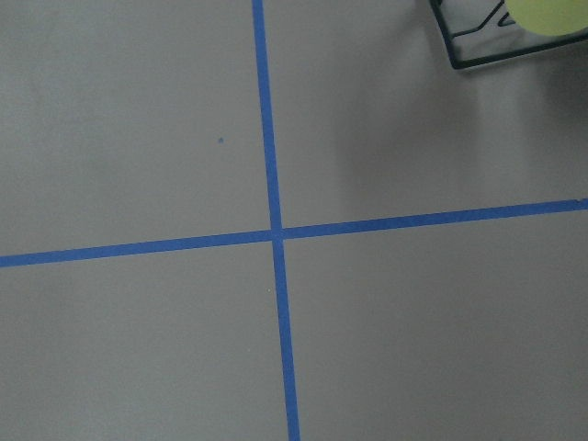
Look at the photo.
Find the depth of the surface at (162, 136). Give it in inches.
I'd estimate 15.7 inches.
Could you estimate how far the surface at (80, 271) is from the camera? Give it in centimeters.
The surface at (80, 271) sits about 39.2 centimeters away.
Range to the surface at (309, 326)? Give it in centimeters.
Looks like 38.3 centimeters.
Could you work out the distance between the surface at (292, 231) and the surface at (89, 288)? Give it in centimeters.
It comes to 19.3 centimeters.
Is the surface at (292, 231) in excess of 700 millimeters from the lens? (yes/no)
no
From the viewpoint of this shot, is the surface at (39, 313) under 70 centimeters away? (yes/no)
yes
